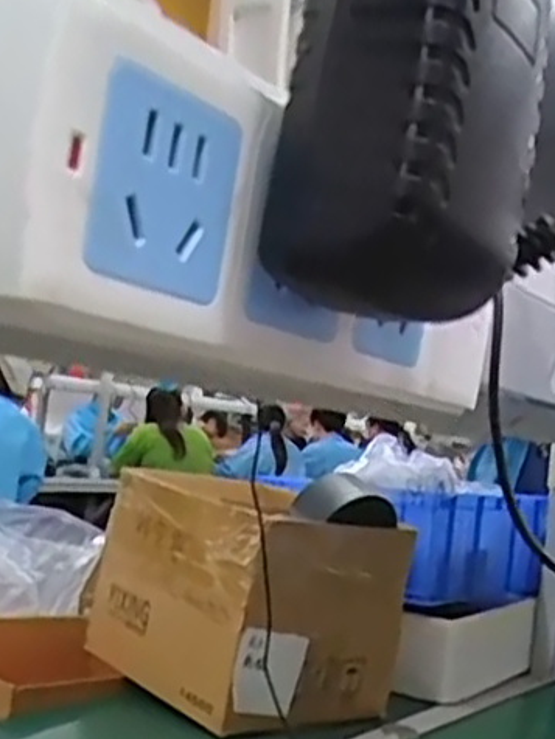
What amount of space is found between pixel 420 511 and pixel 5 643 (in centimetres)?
63.7

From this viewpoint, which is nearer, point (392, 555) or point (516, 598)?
point (392, 555)

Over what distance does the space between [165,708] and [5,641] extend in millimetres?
358

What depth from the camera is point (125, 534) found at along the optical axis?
1357mm

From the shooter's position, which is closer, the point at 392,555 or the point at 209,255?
the point at 209,255

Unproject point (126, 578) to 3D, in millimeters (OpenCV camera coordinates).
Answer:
(-203, 282, 1341)

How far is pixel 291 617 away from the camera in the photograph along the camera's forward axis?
1195 millimetres

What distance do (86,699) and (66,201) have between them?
118.1 cm

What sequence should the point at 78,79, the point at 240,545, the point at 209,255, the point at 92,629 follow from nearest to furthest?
the point at 78,79, the point at 209,255, the point at 240,545, the point at 92,629

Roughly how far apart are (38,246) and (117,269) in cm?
1.6

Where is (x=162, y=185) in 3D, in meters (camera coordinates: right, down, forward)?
(-0.019, -0.031, 0.175)

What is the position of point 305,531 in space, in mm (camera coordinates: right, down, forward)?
(33, 193, 1177)

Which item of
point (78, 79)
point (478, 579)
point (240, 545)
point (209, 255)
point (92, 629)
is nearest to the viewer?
point (78, 79)

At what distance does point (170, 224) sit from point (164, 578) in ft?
3.713

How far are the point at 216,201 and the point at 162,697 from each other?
3.749 feet

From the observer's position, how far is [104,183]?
16.5 cm

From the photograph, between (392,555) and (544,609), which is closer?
(392,555)

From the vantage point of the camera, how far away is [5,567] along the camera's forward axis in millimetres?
1619

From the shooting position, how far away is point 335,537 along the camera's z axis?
120.9cm

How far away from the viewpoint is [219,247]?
18.7cm

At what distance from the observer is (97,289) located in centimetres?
16.4

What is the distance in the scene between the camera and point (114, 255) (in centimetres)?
16.7

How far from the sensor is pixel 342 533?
3.988 ft
